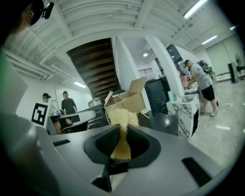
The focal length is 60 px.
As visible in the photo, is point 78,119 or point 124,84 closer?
point 78,119

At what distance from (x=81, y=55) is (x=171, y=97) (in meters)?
2.407

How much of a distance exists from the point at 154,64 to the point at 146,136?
21.802ft

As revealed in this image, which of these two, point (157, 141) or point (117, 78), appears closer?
point (157, 141)

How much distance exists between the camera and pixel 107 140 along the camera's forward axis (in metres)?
0.068

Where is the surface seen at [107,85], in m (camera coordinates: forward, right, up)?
(2.492, -0.690, 0.479)

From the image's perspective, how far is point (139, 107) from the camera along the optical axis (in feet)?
2.625

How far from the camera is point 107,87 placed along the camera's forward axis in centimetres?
249.9

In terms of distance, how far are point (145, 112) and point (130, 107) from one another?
0.214m

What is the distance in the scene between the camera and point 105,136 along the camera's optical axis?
6.4 centimetres

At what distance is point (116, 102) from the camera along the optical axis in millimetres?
1048

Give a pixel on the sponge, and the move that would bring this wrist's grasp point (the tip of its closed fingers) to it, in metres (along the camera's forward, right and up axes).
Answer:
(121,117), offset (0.004, 0.004, 0.013)

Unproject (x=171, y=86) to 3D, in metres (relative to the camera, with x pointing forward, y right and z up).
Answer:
(1.126, 1.156, 0.238)

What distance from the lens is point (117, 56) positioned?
1.585 meters

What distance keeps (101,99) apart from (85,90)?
239.8 centimetres

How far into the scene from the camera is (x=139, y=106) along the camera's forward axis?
2.614ft

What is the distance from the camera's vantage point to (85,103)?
311.7 centimetres

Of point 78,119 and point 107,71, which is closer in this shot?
point 78,119
